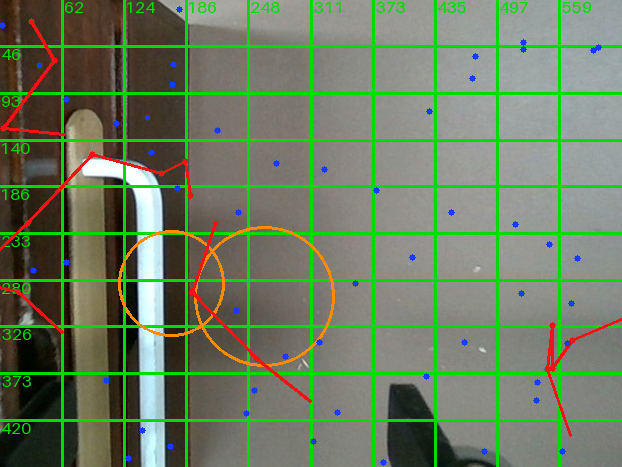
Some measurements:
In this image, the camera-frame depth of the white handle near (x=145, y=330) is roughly 0.222 metres.
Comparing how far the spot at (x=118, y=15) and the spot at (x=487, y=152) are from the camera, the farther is the spot at (x=487, y=152).
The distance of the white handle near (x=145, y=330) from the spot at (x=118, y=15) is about 0.151 metres.
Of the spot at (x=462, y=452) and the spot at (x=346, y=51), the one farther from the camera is the spot at (x=346, y=51).
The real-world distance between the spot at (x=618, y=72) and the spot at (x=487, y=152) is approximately 0.090 metres.
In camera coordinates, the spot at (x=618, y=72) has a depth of 0.339 metres.
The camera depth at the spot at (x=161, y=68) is 0.304 metres.
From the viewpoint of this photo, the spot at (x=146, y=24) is 0.279 metres away.
